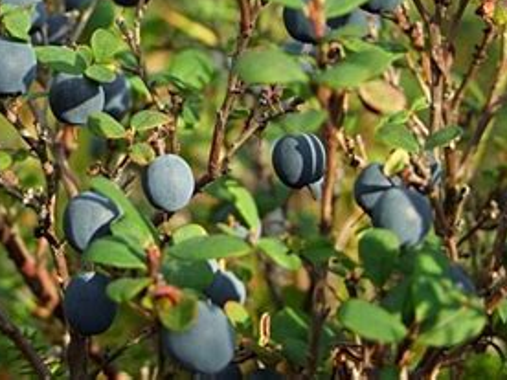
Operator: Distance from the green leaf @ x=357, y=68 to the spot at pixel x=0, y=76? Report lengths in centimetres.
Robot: About 6.4 centimetres
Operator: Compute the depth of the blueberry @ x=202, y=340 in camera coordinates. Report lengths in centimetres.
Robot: About 25.9 centimetres
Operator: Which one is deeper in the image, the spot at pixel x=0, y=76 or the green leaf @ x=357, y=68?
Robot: The spot at pixel x=0, y=76
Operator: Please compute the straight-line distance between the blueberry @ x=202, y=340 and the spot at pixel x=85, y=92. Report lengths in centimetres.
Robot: About 5.7 centimetres
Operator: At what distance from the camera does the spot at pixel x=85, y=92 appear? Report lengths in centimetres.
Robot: About 30.3 centimetres
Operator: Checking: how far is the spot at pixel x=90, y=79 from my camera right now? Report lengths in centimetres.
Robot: About 30.3 centimetres
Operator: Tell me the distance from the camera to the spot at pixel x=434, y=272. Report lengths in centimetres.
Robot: About 25.8 centimetres
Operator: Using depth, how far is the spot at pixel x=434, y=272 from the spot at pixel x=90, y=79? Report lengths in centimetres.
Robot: About 6.9 centimetres
